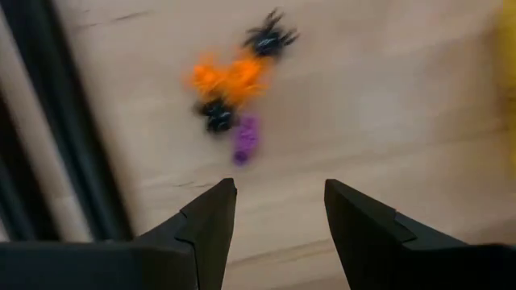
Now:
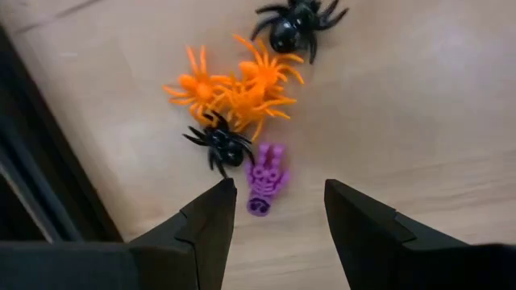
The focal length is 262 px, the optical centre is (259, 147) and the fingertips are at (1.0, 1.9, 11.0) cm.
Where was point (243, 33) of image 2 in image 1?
[236, 44]
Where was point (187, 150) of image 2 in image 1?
[189, 119]
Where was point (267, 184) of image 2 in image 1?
[247, 141]
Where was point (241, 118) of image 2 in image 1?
[232, 96]
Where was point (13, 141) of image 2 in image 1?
[65, 113]
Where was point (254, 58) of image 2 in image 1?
[243, 58]
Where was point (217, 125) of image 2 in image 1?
[215, 100]
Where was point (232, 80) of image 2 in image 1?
[228, 71]
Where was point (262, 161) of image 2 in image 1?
[245, 124]
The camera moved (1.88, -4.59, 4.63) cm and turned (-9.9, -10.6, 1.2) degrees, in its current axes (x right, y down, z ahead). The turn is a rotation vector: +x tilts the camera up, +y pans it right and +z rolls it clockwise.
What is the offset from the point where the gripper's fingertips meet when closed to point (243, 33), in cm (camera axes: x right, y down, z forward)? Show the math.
Same point in image 1: (236, 44)
Lens distortion: small
With the camera's turn undone = (236, 44) rotated by (9.9, 10.6, -1.2) degrees = (282, -13)
Parallax in y = -13 - 33 = -46 px
Pixels from centre = -13 - 147 = -160 px
Depth = (focal length * move down - pixels from centre * move ahead) / parallax = (262 * (-4.59) - (-160) * 4.63) / (-46) = (-1202.58 - (-740.8)) / (-46) = -461.78 / (-46) = 10.0 cm
Right of the camera = (x - centre x) * depth / focal length = (243 - 259) * 10.0 / 262 = -0.6 cm
Down from the camera = (y - centre y) * depth / focal length = (33 - 147) * 10.0 / 262 = -4.4 cm
Offset = (right, down, depth) - fingertips = (-0.6, -4.4, 10.0) - (1.0, 1.9, 11.0) = (-1.6, -6.3, -1.0) cm
Between the fingers? no
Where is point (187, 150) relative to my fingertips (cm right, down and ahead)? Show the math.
Same point in image 1: (189, 119)
Lens distortion: small
With the camera's turn undone = (189, 119) rotated by (9.9, 10.6, -1.2) degrees = (237, 74)
Parallax in y = 74 - 150 = -76 px
Pixels from centre = 74 - 147 = -73 px
Depth = (focal length * move down - pixels from centre * move ahead) / parallax = (262 * (-4.59) - (-73) * 4.63) / (-76) = (-1202.58 - (-337.99)) / (-76) = -864.59 / (-76) = 11.4 cm
Right of the camera = (x - centre x) * depth / focal length = (187 - 259) * 11.4 / 262 = -3.1 cm
Down from the camera = (y - centre y) * depth / focal length = (150 - 147) * 11.4 / 262 = 0.1 cm
Offset = (right, down, depth) - fingertips = (-3.1, 0.1, 11.4) - (1.0, 1.9, 11.0) = (-4.1, -1.8, 0.4) cm
Between the fingers? maybe
